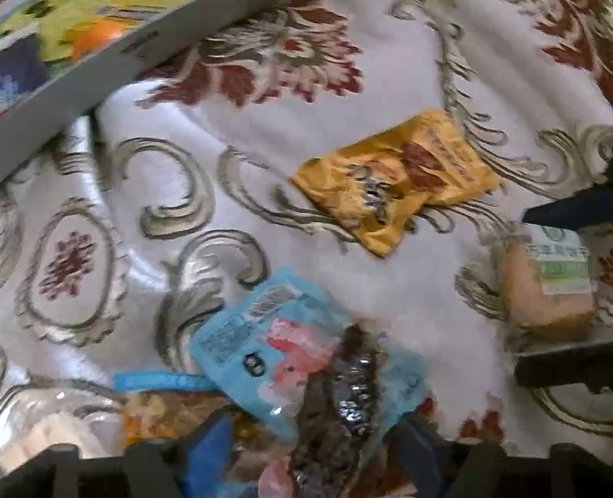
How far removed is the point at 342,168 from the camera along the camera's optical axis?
9.15 inches

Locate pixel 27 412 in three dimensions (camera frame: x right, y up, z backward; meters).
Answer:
(-0.118, -0.064, -0.150)

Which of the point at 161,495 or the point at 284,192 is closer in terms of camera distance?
the point at 161,495

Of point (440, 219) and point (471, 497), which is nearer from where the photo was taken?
point (471, 497)

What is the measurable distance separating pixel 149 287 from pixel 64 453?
0.097m

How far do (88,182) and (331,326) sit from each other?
0.142 meters

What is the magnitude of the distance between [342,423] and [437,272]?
0.091 meters

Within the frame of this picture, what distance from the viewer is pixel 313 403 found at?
15.2 centimetres

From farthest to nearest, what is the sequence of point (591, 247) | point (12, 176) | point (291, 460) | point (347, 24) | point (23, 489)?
point (347, 24)
point (12, 176)
point (591, 247)
point (291, 460)
point (23, 489)

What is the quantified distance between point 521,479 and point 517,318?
0.352 ft

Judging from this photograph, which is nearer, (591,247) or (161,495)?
(161,495)

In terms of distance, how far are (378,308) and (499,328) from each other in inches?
2.21

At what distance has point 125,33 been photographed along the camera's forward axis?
0.212 m

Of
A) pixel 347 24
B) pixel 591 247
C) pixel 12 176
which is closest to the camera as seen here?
pixel 591 247

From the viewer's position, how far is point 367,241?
22.0 centimetres

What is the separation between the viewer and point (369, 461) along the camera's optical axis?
0.511 ft

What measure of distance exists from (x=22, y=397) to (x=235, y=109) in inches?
7.12

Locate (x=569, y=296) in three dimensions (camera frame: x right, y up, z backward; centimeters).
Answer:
(11.1, -1.7, -16.4)

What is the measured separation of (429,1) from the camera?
1.003ft

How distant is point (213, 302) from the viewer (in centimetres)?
19.1

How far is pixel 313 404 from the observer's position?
152 millimetres

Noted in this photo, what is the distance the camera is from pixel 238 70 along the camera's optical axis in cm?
24.4

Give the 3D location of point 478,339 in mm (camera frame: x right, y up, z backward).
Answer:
(74, -37, -178)
